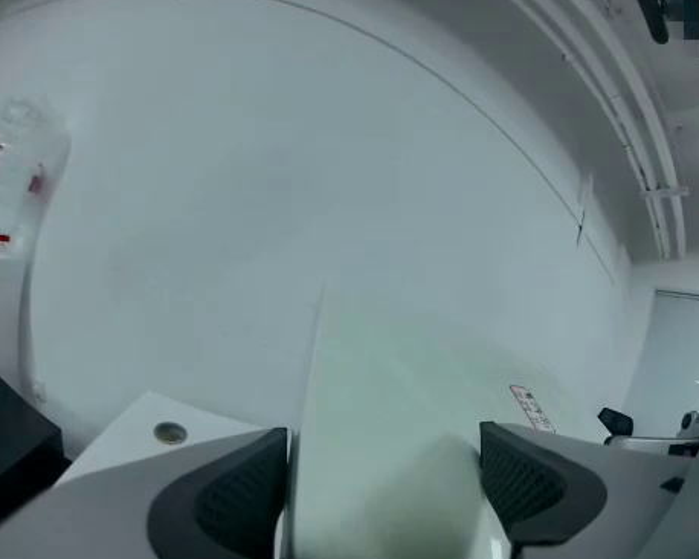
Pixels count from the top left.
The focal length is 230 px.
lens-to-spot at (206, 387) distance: 64.5 cm.
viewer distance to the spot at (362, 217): 75.9 cm.
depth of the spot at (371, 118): 76.2 cm.
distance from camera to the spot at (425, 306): 81.2 cm.
